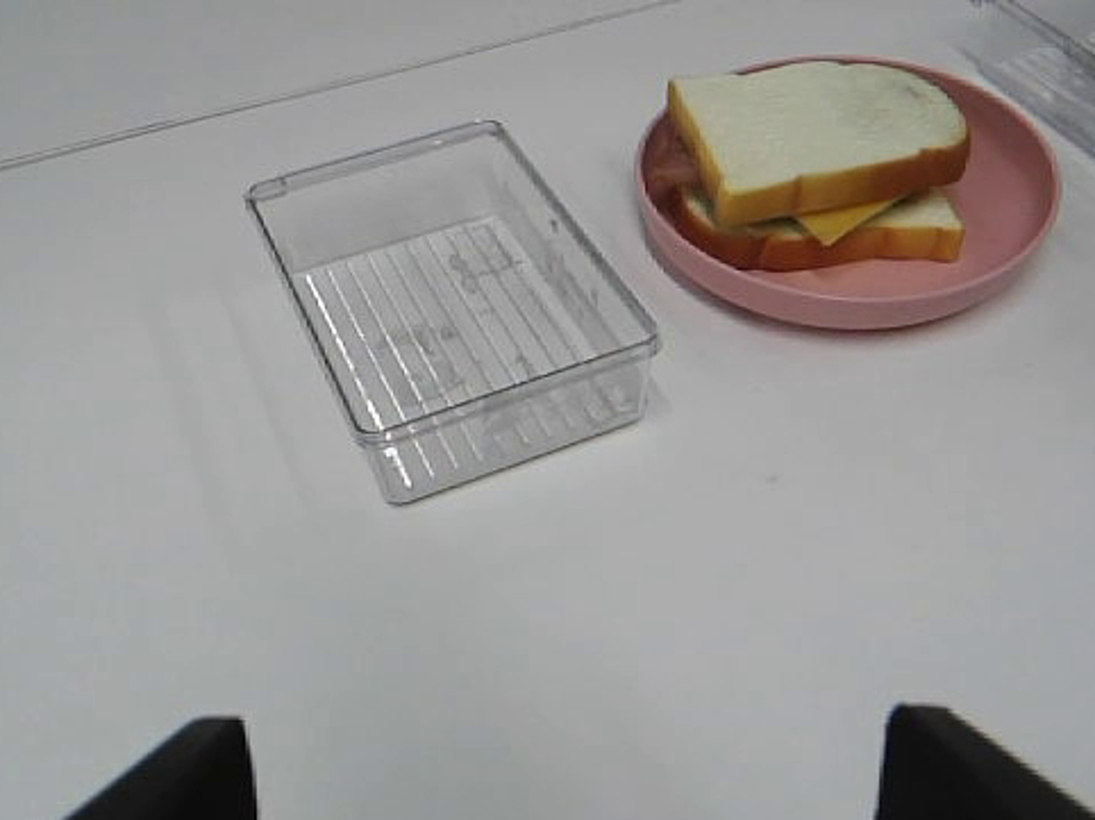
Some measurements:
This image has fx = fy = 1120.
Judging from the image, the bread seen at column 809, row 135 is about 13.5 centimeters long.
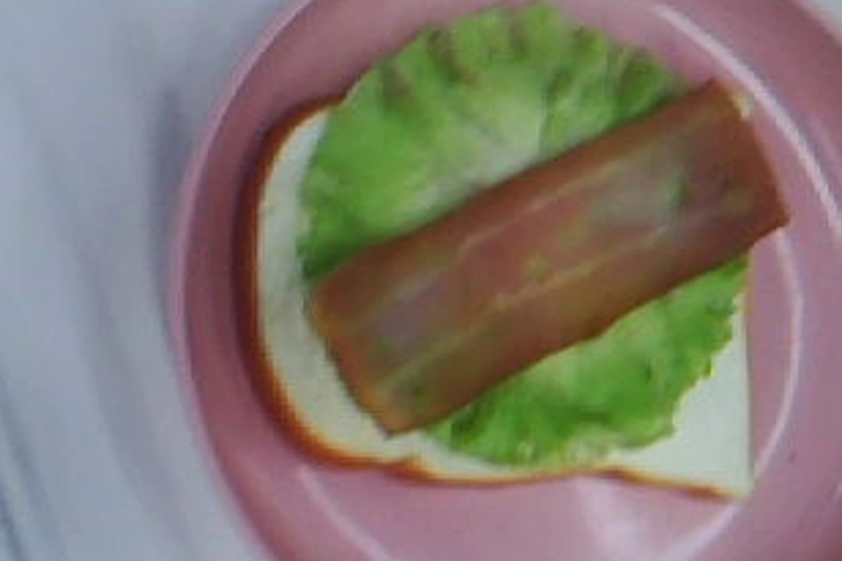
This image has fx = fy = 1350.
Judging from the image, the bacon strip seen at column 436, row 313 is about 12.1 centimeters long.
